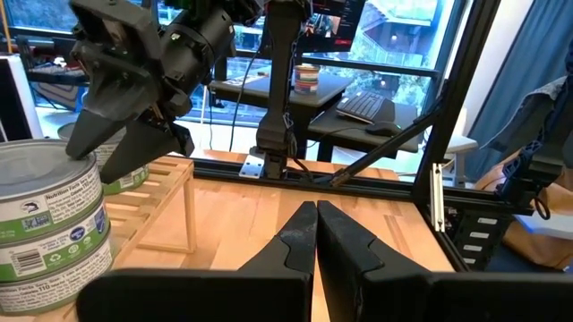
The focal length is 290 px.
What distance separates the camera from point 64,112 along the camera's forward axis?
3077mm

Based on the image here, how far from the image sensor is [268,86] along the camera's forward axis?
1057mm

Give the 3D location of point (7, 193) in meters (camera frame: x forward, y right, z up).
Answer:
(0.159, -0.156, -0.017)

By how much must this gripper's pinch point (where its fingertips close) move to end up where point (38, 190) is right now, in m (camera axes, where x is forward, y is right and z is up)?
(0.055, -0.154, 0.004)

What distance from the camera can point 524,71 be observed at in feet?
7.03

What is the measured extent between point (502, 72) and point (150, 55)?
2.90m

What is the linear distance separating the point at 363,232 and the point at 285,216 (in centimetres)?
53.1

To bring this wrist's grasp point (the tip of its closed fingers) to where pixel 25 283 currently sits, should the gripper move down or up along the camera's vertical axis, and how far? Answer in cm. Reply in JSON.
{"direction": "down", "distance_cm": 5.6}

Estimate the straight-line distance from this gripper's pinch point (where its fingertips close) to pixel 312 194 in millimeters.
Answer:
587

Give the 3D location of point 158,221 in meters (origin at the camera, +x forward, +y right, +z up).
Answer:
(0.545, -0.248, -0.109)

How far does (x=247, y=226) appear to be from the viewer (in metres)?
0.56

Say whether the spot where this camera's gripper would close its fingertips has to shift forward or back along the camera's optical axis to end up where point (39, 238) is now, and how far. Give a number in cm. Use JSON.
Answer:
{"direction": "forward", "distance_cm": 6.3}

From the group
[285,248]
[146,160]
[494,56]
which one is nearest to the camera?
[285,248]

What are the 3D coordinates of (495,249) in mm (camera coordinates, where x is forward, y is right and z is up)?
(743, 535, -224)

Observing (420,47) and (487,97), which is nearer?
(487,97)

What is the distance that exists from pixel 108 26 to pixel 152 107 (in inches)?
3.47

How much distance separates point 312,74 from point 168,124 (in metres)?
0.85

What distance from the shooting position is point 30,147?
0.667 feet

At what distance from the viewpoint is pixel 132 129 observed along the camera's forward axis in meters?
0.27

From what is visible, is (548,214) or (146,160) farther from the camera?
(548,214)

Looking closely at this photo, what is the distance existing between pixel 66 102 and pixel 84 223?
3.62 meters

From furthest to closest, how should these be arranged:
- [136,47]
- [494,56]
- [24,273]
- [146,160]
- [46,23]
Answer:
[46,23]
[494,56]
[146,160]
[136,47]
[24,273]

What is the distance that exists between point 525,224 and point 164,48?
3.073 feet

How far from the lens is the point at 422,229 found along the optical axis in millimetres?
614

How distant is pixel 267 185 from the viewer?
0.70 metres

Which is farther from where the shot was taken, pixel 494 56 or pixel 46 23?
pixel 46 23

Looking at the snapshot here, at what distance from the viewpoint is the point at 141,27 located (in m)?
0.19
